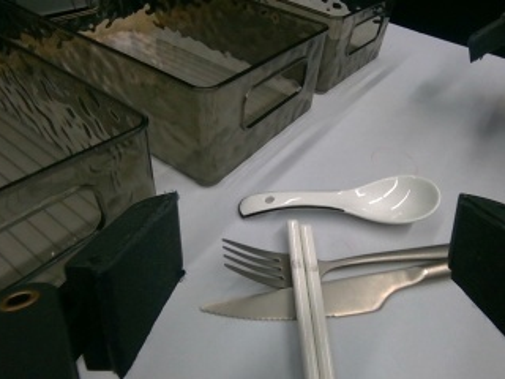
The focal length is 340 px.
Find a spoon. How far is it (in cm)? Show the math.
Position in the image: (362, 196)
Opposite edges: (242, 199), (439, 199)
Size in pixels = 439 - 242 = 197 px
True size: about 13.2 cm
Distance = focal length * true size / size in pixels = 340 * 13.2 / 197 = 22.8 cm
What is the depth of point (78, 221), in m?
0.207
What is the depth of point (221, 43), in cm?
37.0
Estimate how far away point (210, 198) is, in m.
0.235
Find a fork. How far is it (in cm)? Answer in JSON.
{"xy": [267, 264], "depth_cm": 19.8}
